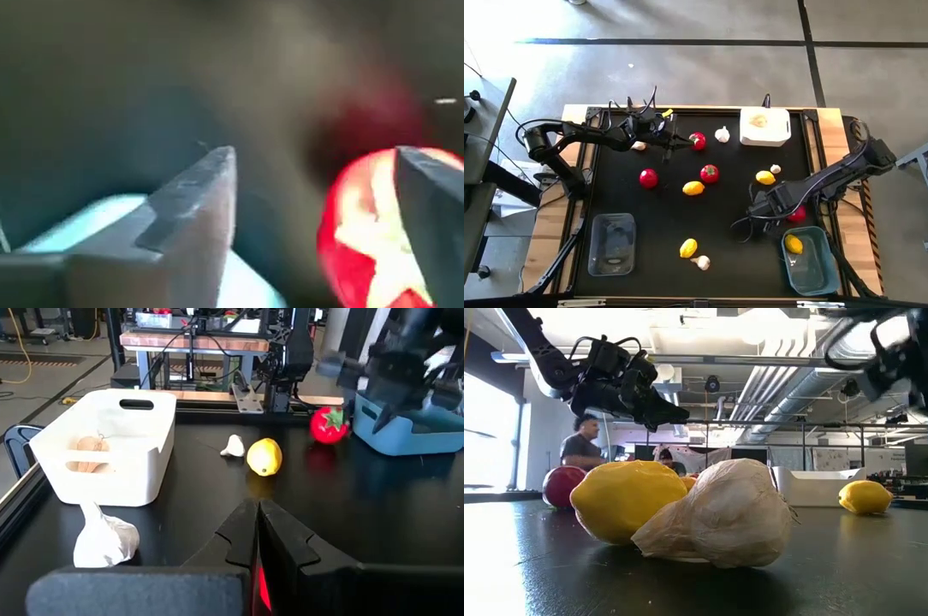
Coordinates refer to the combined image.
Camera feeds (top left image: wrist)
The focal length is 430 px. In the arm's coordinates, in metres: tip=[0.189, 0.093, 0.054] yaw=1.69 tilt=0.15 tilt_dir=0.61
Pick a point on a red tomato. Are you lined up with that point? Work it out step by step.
Red tomato: pixel (372, 241)
Going straight down, the gripper lands at: (299, 65)
Error right in the picture ≈ 0.020 m
Error up in the picture ≈ -0.043 m
Picture right, in the arm's axes = (cos(yaw), sin(yaw)) = (cos(1.69), sin(1.69)) = (-0.119, 0.993)
Picture up, in the arm's axes = (-sin(yaw), cos(yaw)) = (-0.993, -0.119)
Move = error right × picture right + error up × picture up = 0.020 × (-0.119, 0.993) + (-0.043) × (-0.993, -0.119) = (0.040, 0.025) m
Target = tip + move = (0.189, 0.093) + (0.040, 0.025) = (0.229, 0.118) m
Length of the move = √(0.040² + 0.025²) = 0.047 m
Lined up (within 0.02 m)? 0.047 ≥ 0.02, so no
